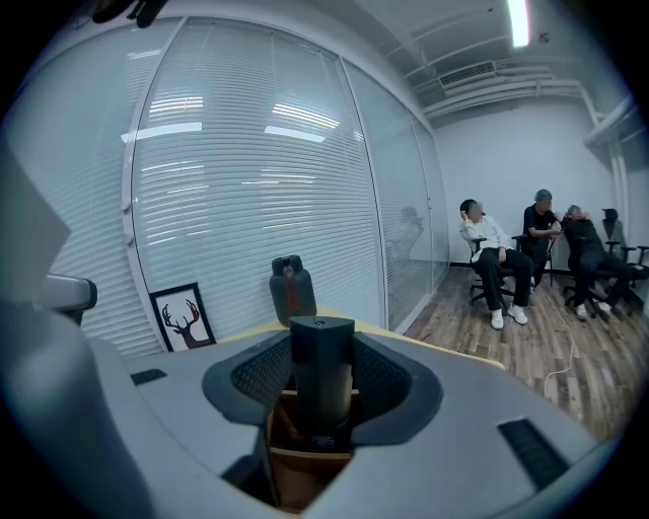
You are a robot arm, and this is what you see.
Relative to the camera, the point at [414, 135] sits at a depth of 134.3 cm.
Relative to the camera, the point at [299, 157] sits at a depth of 58.6 cm.
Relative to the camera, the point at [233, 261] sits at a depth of 47.0 cm.
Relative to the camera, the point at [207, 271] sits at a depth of 41.9 cm.
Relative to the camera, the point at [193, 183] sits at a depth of 37.3 cm.
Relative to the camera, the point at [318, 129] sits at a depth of 62.9 cm.
